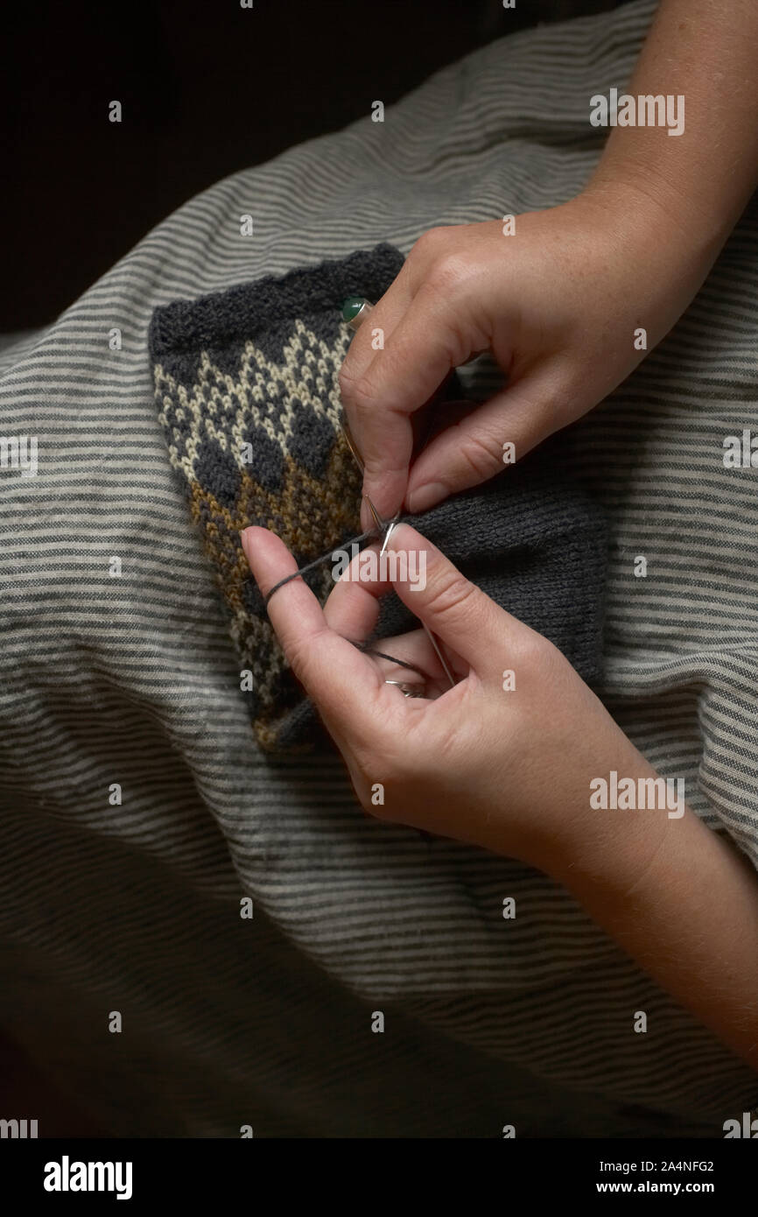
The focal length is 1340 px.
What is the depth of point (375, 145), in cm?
55.1
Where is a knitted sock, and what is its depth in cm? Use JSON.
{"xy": [312, 477], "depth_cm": 44.0}
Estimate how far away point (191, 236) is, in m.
0.484
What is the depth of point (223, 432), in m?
0.434
